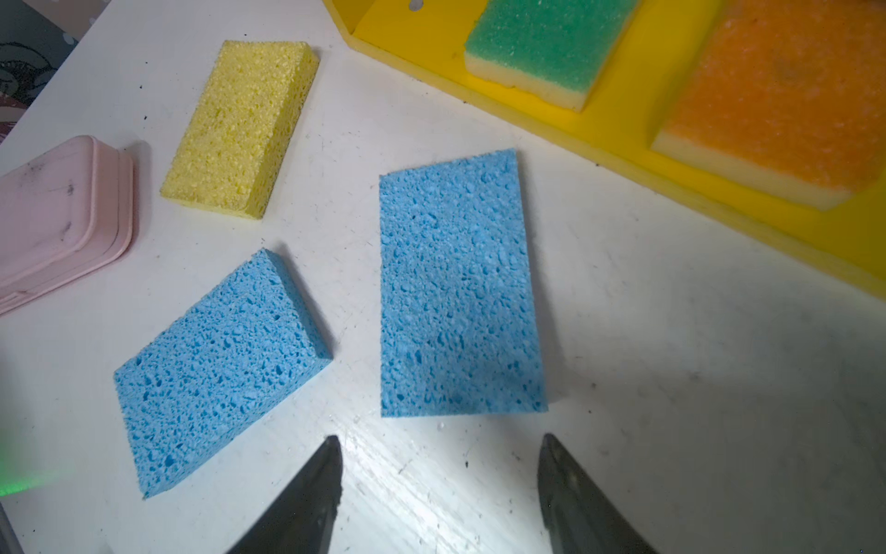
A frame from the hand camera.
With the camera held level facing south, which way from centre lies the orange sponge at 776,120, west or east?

west

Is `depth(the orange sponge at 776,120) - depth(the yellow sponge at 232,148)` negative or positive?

negative

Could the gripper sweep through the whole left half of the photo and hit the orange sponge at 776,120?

no

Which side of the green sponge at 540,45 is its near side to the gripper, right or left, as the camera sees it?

left

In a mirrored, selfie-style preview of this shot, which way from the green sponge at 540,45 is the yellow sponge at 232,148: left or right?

right

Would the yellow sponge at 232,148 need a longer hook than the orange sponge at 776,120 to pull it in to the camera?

yes

